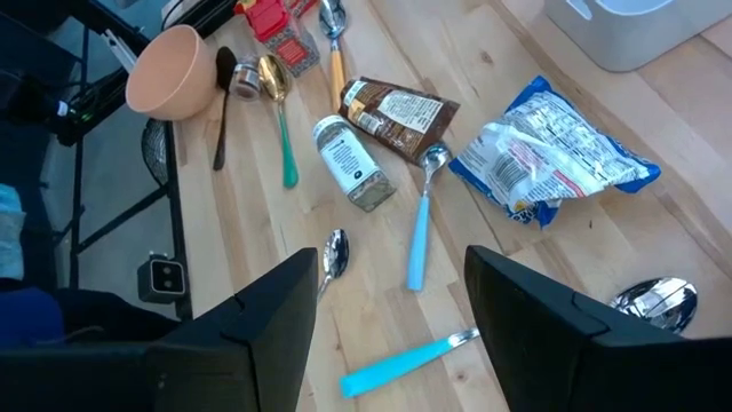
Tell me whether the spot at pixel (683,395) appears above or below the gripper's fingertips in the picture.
Below.
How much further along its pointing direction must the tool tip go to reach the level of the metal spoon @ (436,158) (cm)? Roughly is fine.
Roughly 27 cm.
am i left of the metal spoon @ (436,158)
Yes.
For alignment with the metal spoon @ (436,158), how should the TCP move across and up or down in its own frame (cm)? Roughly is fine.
6 cm right and 3 cm down.
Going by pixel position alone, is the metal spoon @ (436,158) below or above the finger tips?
Above.
